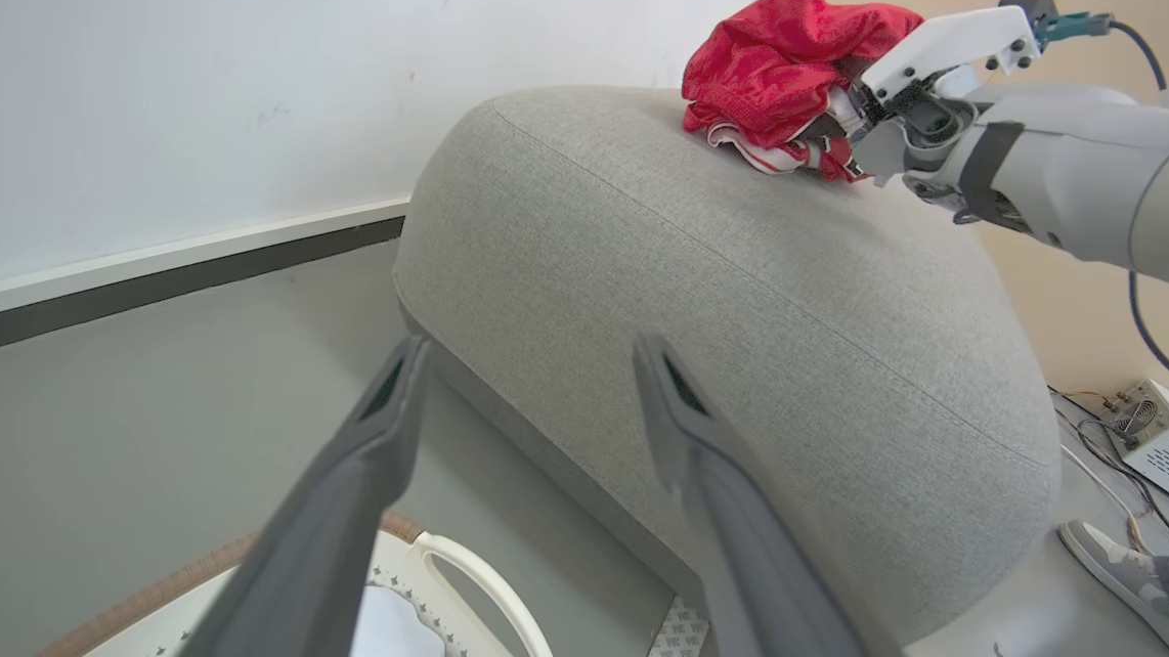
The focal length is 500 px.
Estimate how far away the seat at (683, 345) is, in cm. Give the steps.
Real size ≈ 53.1 cm
Endpoints: (405, 226), (1053, 504)
Apparent size = sqrt((1053 - 405)^2 + (504 - 226)^2) = 705 px
Depth = focal length * real size / apparent size = 500 * 53.1 / 705 = 37.7 cm
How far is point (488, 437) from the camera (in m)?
0.569
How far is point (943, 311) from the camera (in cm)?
35.1
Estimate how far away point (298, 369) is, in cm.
55.5
